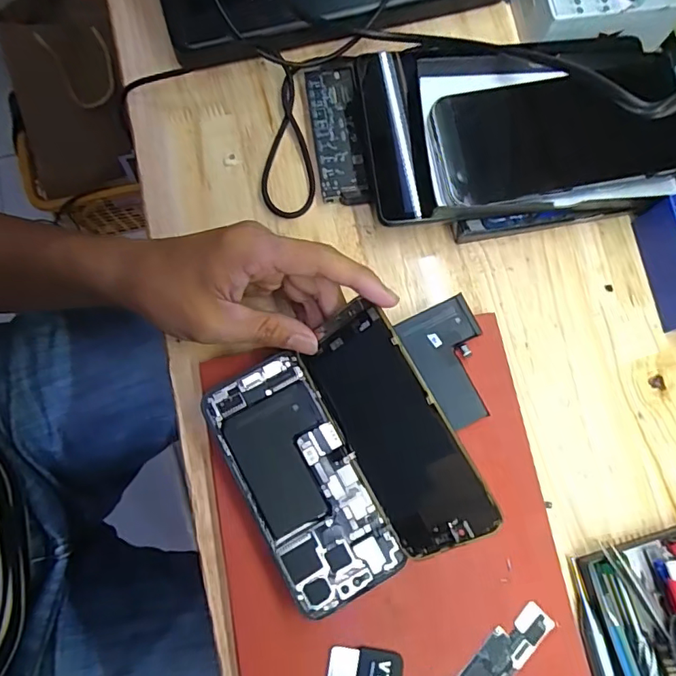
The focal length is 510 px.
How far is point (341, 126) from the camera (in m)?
0.356
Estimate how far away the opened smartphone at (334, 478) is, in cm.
29.4
